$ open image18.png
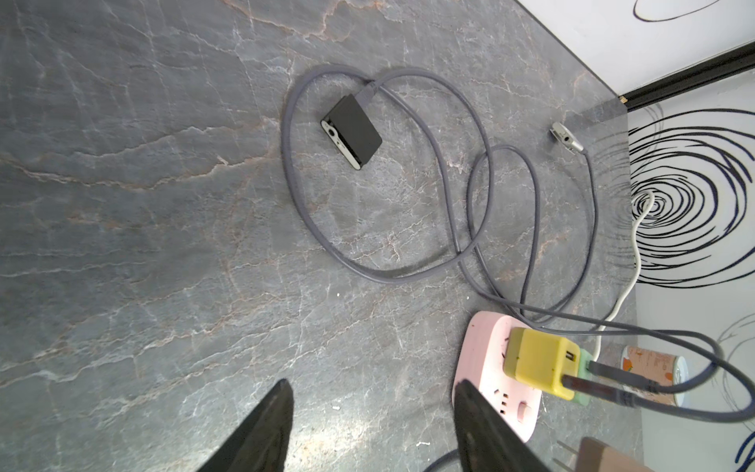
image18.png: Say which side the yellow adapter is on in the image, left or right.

Right

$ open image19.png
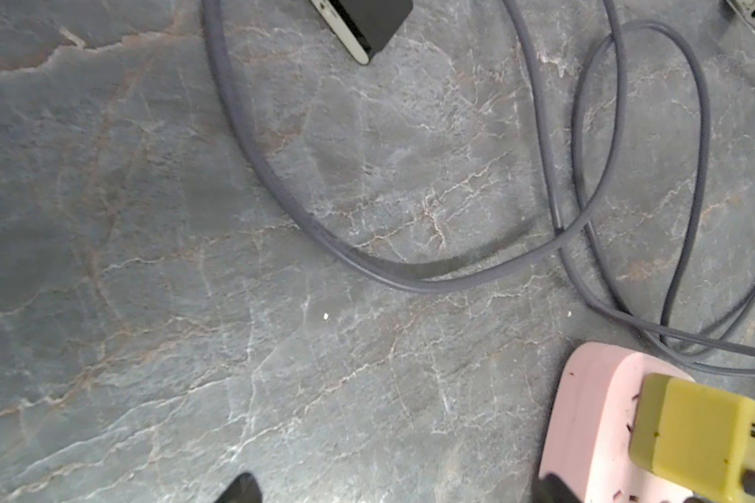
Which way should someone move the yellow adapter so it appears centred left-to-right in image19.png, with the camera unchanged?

Left

